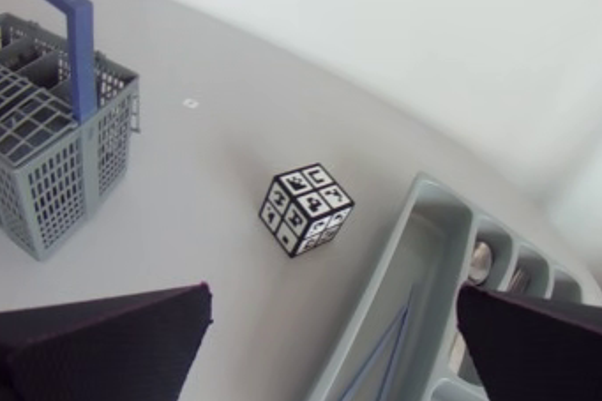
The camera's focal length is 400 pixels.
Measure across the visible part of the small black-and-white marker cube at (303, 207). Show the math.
True span ≈ 8.3 cm
Edges: (271, 232), (337, 182)
Span in pixels = sqrt((337 - 271)^2 + (232 - 182)^2) = 83 px
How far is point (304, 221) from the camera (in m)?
0.364
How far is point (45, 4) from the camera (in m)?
0.525
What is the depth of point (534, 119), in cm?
67.1
